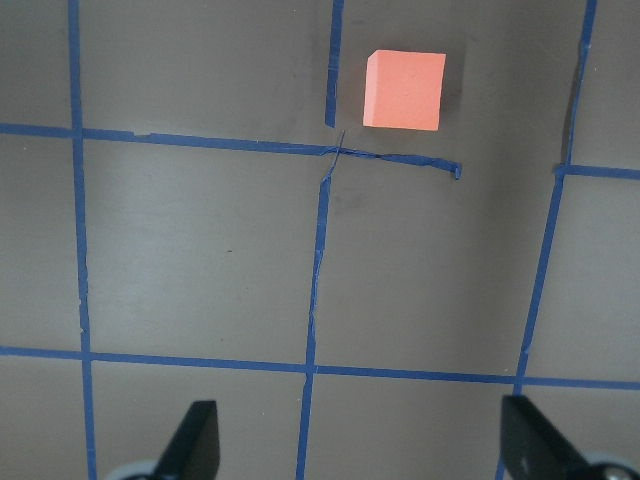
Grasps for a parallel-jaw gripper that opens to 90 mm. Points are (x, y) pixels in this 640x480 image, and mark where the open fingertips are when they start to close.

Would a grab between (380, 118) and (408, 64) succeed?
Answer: No

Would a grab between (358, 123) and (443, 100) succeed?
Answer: Yes

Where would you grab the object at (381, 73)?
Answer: [[358, 90], [443, 93]]

